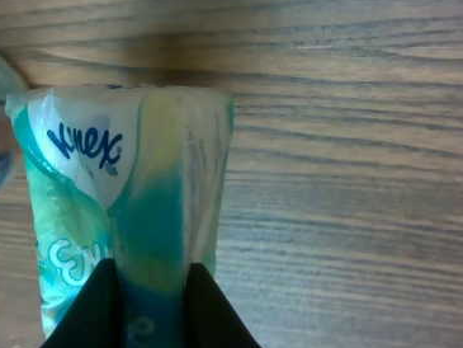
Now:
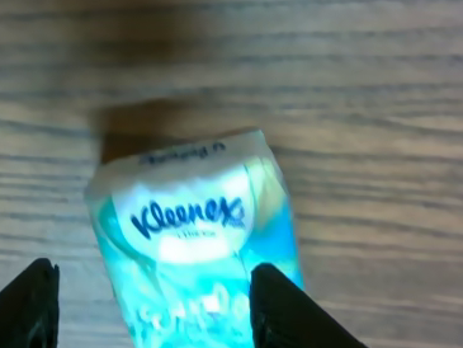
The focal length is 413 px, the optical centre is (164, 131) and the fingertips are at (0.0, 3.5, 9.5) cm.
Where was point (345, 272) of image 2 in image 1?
[362, 191]
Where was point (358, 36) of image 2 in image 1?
out of view
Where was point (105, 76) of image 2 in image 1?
[158, 24]
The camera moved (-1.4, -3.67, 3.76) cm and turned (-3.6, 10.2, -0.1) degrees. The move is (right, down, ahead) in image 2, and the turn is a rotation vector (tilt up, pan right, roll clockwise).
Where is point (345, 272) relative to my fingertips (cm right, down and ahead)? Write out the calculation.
Match in image 1: (362, 191)
Lens distortion: small
Without the rotation = (362, 191) rotated by (3.6, -10.2, 0.1) degrees = (277, 162)
Disparity in y = 162 - 272 = -110 px
Pixels from centre = 162 - 131 = 31 px
Depth = (focal length * move down - pixels from centre * move ahead) / disparity = (413 * (-3.67) - 31 * 3.76) / (-110) = (-1515.71 - 116.56) / (-110) = -1632.27 / (-110) = 14.8 cm
Right of the camera = (x - centre x) * depth / focal length = (345 - 164) * 14.8 / 413 = 6.5 cm
Down from the camera = (y - centre y) * depth / focal length = (272 - 131) * 14.8 / 413 = 5.1 cm
From the fingertips = (right, down, depth) - fingertips = (6.5, 5.1, 14.8) - (0.0, 3.5, 9.5) = (6.5, 1.6, 5.3) cm
Between the fingers? no
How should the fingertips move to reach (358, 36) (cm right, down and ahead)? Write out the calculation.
Match in image 1: out of view, so can't triangulate
Estimated depth: about 11.8 cm
Right of the camera = (x - centre x) * depth / focal length = (358 - 164) * 11.8 / 413 = 5.5 cm
Down from the camera = (y - centre y) * depth / focal length = (36 - 131) * 11.8 / 413 = -2.7 cm
From the fingertips = (right, down, depth) - fingertips = (5.5, -2.7, 11.8) - (0.0, 3.5, 9.5) = (5.5, -6.2, 2.3) cm
Between the fingers? no
